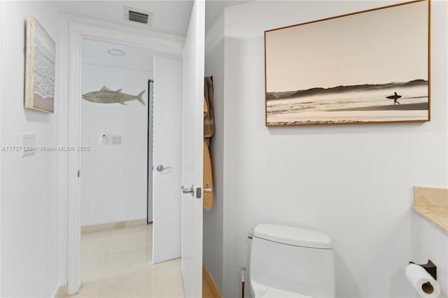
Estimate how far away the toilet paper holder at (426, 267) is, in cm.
98.0
